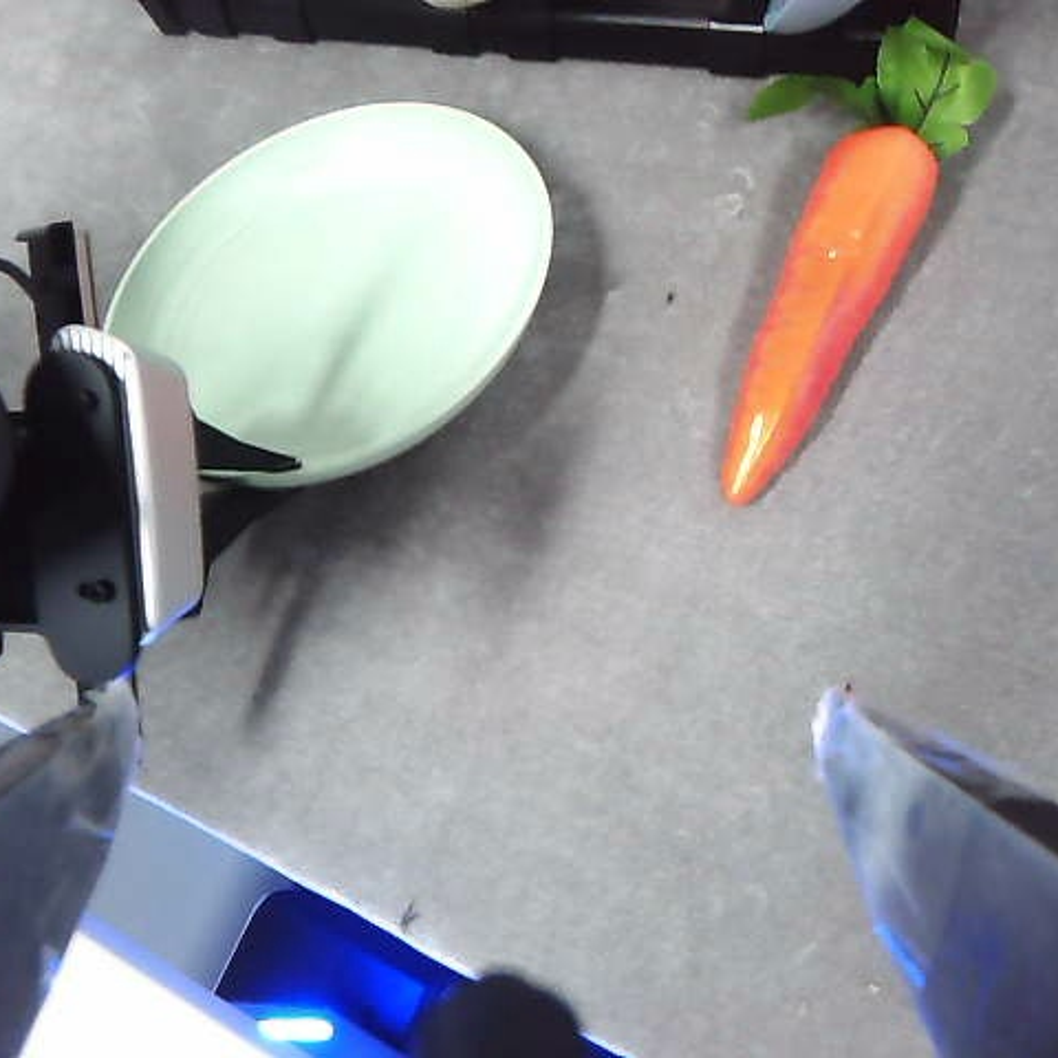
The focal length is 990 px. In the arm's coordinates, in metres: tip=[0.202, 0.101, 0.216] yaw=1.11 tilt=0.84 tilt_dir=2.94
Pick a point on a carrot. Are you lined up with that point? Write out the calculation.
Carrot: pixel (871, 199)
Spot straight below the gripper: (656, 875)
Offset right in the picture ≈ 0.091 m
Offset up in the picture ≈ 0.210 m
Picture right, in the arm's axes = (cos(yaw), sin(yaw)) = (cos(1.11), sin(1.11)) = (0.445, 0.896)
Picture up, in the arm's axes = (-sin(yaw), cos(yaw)) = (-0.896, 0.445)
Move = offset right × picture right + offset up × picture up = 0.091 × (0.445, 0.896) + 0.210 × (-0.896, 0.445) = (-0.148, 0.175) m
Target = tip + move = (0.202, 0.101) + (-0.148, 0.175) = (0.054, 0.276) m
Length of the move = √((-0.148)² + 0.175²) = 0.229 m
Lined up (within 0.02 m)? 0.229 ≥ 0.02, so no
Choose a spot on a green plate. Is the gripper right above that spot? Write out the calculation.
Green plate: pixel (342, 285)
Spot straight below the gripper: (656, 875)
Offset right in the picture ≈ -0.116 m
Offset up in the picture ≈ 0.240 m
Picture right, in the arm's axes = (cos(yaw), sin(yaw)) = (cos(1.11), sin(1.11)) = (0.445, 0.896)
Picture up, in the arm's axes = (-sin(yaw), cos(yaw)) = (-0.896, 0.445)
Move = offset right × picture right + offset up × picture up = -0.116 × (0.445, 0.896) + 0.240 × (-0.896, 0.445) = (-0.267, 0.003) m
Target = tip + move = (0.202, 0.101) + (-0.267, 0.003) = (-0.065, 0.104) m
Length of the move = √((-0.267)² + 0.003²) = 0.267 m
Lined up (within 0.02 m)? 0.267 ≥ 0.02, so no
